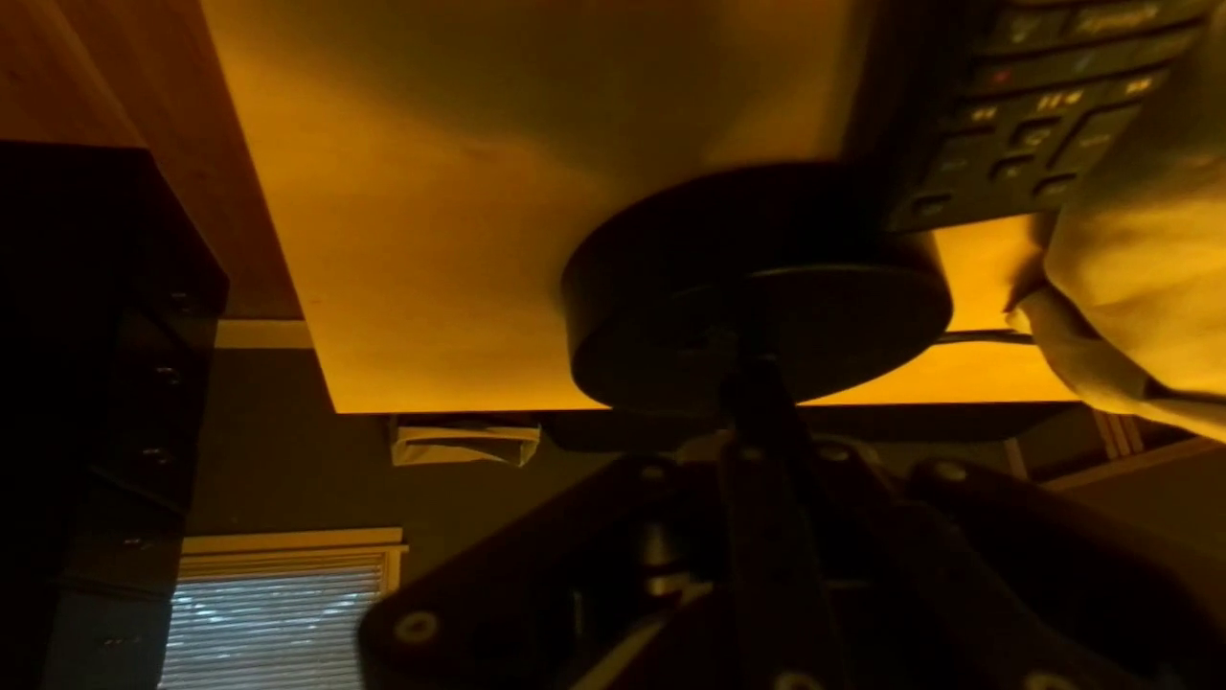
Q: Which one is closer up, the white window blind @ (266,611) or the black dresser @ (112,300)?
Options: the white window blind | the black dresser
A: the black dresser
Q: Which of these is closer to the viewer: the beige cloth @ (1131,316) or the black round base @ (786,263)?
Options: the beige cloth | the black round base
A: the black round base
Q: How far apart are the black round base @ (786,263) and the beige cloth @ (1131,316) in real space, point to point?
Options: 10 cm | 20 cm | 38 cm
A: 10 cm
